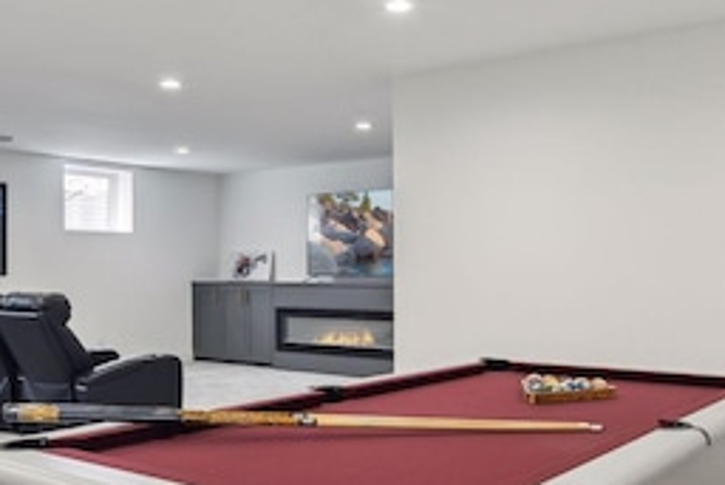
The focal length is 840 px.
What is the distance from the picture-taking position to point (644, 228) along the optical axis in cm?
433

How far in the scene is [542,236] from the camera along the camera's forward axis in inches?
186

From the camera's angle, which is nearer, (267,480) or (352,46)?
(267,480)

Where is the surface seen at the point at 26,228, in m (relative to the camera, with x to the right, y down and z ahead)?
(-3.44, -0.13, 8.92)

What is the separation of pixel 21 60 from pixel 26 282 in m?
4.35

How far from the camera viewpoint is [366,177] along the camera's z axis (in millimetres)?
9300

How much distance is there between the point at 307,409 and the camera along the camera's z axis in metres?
2.45

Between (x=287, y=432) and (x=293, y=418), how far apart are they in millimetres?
56

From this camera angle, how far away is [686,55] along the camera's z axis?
422cm

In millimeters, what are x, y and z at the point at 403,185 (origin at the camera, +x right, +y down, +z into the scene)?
(270, -348, 5339)

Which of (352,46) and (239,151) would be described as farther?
(239,151)

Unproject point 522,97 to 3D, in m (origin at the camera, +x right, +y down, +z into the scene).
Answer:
(0.92, -0.82, 4.83)

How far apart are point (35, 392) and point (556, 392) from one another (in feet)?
13.1

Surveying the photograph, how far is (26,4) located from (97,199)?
6.03m

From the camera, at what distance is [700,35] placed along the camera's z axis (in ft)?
13.7

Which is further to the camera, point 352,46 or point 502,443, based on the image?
point 352,46

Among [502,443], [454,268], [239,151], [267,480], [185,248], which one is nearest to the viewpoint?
[267,480]

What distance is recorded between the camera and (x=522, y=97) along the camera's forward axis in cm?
483

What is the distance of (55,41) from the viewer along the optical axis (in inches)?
183

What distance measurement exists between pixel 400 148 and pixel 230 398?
3.06m

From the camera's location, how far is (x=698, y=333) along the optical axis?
4132 millimetres

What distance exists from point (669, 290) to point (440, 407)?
2188 millimetres

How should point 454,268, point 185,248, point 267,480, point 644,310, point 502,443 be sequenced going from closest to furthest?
point 267,480
point 502,443
point 644,310
point 454,268
point 185,248
